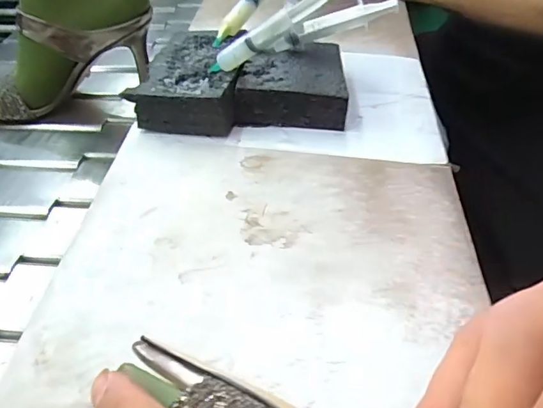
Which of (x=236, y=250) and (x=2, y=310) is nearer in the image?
(x=236, y=250)

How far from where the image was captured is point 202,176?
0.345 metres

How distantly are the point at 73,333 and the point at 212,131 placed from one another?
0.184 m

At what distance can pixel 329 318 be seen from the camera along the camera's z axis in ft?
0.838

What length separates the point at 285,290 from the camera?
0.885 feet

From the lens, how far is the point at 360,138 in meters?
0.378

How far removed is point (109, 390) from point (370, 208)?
8.14 inches

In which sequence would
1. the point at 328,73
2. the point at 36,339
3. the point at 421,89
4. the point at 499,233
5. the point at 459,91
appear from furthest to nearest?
the point at 499,233 → the point at 459,91 → the point at 421,89 → the point at 328,73 → the point at 36,339

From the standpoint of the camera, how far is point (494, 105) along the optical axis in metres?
0.690

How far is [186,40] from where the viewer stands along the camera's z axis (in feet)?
1.452

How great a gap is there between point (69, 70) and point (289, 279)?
1.193 ft

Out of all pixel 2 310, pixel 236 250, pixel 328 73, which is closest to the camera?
pixel 236 250

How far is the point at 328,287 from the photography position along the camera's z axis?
0.269m

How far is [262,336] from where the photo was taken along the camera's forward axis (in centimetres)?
25.1

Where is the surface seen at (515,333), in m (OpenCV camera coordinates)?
(0.065, 0.034, 0.127)

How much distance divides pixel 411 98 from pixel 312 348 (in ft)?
0.849

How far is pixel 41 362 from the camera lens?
0.242 m

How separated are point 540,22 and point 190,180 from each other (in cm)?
44.7

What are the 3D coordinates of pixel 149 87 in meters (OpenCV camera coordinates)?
(-0.095, -0.091, 0.373)

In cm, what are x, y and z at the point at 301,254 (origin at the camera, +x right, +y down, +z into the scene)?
(1.8, 3.0, 28.8)

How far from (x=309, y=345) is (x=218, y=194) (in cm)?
13.0

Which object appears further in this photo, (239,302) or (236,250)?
(236,250)
